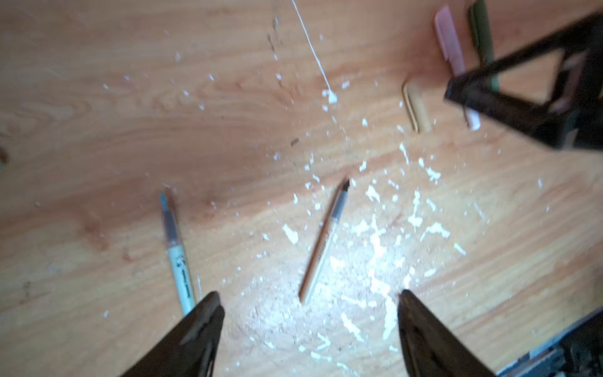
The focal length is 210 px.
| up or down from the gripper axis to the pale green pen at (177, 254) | down |
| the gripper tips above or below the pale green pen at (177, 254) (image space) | below |
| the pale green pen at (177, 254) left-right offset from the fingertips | 11.0 cm left |
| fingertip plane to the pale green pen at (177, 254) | 7.7 cm |
